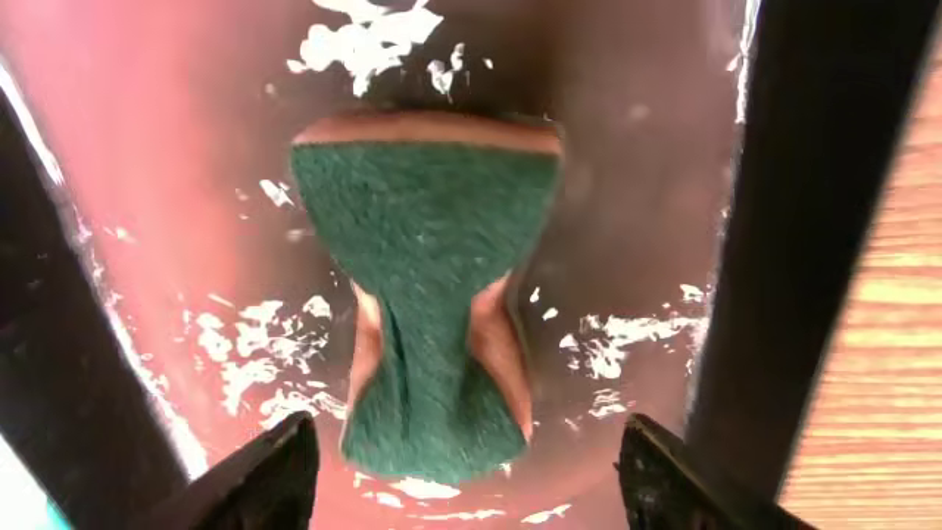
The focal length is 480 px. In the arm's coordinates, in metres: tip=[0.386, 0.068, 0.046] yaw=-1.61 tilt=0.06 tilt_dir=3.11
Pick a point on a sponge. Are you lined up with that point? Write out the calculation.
Sponge: at (427, 278)
Going straight down, the gripper lands at: (466, 376)
Offset right in the picture ≈ -0.008 m
Offset up in the picture ≈ 0.027 m
Picture right, in the arm's axes = (cos(yaw), sin(yaw)) = (cos(-1.61), sin(-1.61)) = (-0.039, -0.999)
Picture up, in the arm's axes = (-sin(yaw), cos(yaw)) = (0.999, -0.039)
Move = offset right × picture right + offset up × picture up = -0.008 × (-0.039, -0.999) + 0.027 × (0.999, -0.039) = (0.027, 0.007) m
Goal = tip + move = (0.386, 0.068) + (0.027, 0.007) = (0.413, 0.075) m
Length of the move = √(0.027² + 0.007²) = 0.028 m
Lined up (within 0.02 m)? 0.028 ≥ 0.02, so no
